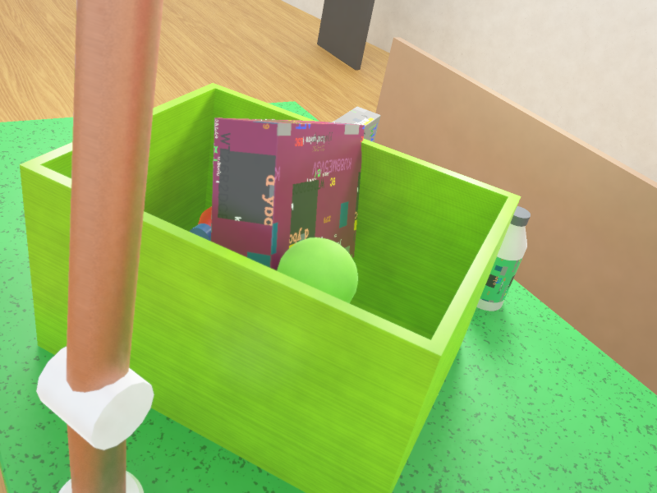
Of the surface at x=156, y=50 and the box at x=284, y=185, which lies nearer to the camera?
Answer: surface at x=156, y=50
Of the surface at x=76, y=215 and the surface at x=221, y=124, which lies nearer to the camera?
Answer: surface at x=76, y=215
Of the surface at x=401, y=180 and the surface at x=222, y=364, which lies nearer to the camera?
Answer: surface at x=222, y=364
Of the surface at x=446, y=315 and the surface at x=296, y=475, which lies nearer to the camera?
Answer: surface at x=446, y=315
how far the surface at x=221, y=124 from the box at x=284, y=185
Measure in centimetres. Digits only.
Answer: 7.6
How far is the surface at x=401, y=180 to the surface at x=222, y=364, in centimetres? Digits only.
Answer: 30.4
